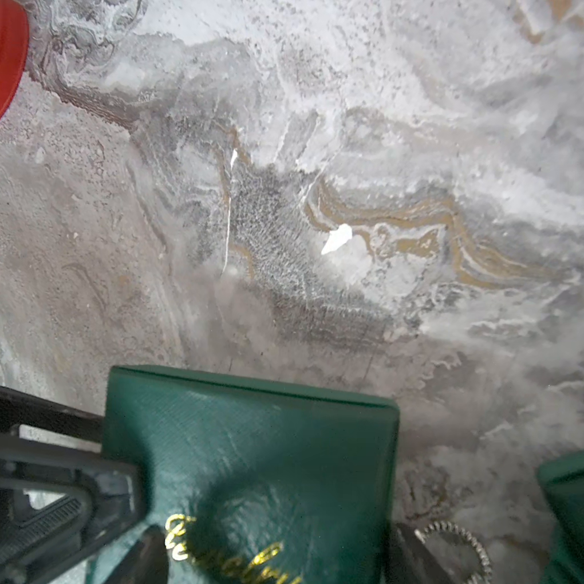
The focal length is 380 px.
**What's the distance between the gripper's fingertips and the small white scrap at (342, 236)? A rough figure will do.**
around 10 centimetres

